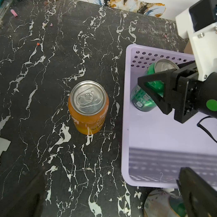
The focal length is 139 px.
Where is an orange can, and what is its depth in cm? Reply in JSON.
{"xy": [88, 107], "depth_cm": 20.2}
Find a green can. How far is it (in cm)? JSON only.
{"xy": [144, 101], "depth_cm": 28.9}
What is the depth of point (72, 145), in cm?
28.4
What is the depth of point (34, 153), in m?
0.268
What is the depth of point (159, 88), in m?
0.240
